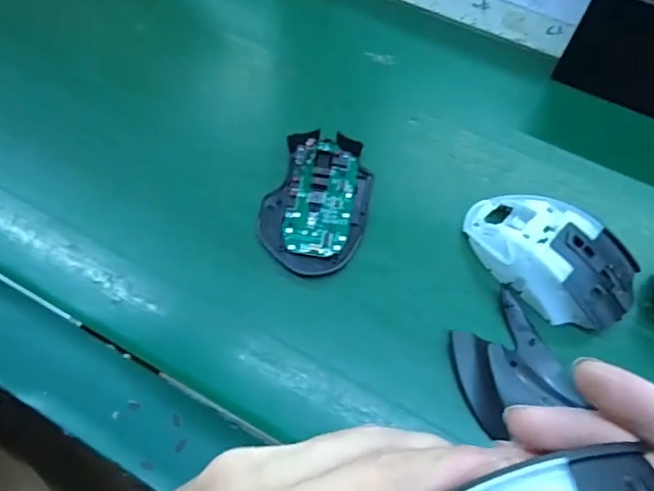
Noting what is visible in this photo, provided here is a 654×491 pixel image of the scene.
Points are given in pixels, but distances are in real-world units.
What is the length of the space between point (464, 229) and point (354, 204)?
0.080 metres

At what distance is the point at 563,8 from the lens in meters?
0.498

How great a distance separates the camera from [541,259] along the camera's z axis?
33.1 cm

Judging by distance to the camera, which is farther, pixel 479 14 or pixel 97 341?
pixel 479 14

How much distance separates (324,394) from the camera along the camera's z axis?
316 millimetres

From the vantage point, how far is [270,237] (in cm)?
36.0

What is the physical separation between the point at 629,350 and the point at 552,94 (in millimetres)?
233

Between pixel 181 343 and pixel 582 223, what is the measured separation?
271 mm

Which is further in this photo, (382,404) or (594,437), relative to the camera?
(382,404)

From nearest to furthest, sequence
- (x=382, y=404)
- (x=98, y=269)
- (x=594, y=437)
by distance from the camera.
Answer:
1. (x=594, y=437)
2. (x=382, y=404)
3. (x=98, y=269)

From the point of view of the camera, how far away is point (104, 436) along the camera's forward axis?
0.960ft

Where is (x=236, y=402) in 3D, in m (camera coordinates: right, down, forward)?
(-0.055, 0.095, 0.315)

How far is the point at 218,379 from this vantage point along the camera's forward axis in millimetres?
320

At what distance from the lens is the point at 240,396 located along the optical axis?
316 mm

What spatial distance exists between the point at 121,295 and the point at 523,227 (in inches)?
10.57

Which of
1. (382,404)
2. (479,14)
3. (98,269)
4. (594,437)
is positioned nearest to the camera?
(594,437)

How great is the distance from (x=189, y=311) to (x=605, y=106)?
0.391 m

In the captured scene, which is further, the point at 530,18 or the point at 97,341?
the point at 530,18

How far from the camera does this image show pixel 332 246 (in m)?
0.354

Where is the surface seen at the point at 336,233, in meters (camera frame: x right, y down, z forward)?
(0.007, -0.008, 0.359)

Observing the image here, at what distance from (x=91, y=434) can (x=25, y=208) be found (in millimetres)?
171

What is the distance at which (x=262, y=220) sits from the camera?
369mm

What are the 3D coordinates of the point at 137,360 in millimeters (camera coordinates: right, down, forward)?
(-119, 72, 326)
